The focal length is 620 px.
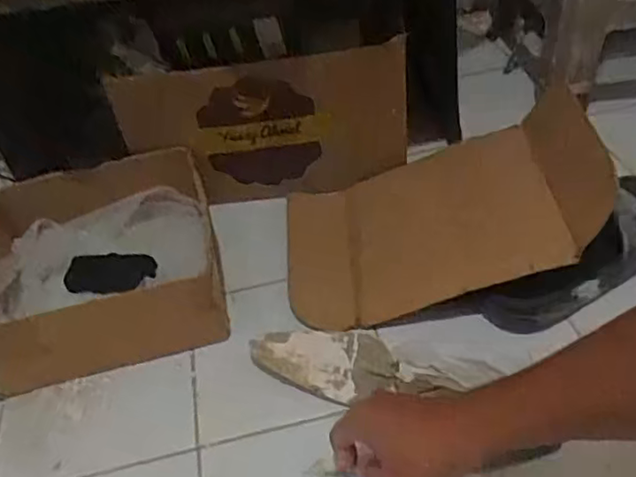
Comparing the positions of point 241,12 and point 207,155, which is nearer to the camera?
point 241,12

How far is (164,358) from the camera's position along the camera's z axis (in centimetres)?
67.7

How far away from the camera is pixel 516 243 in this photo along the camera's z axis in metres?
0.880

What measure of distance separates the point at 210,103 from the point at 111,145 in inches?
6.02

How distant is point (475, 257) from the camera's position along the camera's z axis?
2.943 feet

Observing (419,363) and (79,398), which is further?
(79,398)

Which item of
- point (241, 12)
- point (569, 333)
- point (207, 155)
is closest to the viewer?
point (569, 333)

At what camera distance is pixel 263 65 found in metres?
0.747

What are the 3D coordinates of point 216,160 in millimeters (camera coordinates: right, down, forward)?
(-137, -105, 847)

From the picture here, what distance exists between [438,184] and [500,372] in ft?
1.132

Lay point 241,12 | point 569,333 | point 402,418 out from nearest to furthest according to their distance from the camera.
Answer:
1. point 402,418
2. point 569,333
3. point 241,12

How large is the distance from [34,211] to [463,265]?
1.924 ft

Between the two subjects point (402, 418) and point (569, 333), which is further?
point (569, 333)

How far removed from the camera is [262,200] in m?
0.898

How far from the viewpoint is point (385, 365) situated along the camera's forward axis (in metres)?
0.637

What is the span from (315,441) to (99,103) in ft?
1.587

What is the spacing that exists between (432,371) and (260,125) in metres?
0.391

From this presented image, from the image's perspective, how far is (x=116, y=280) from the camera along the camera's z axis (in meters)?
0.767

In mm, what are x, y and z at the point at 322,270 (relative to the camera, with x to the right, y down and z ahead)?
(7, 47, 907)

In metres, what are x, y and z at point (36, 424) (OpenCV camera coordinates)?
(-0.283, 0.187, 0.635)

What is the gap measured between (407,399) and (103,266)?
1.449 feet

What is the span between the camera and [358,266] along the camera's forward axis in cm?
91.1

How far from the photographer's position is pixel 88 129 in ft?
2.647
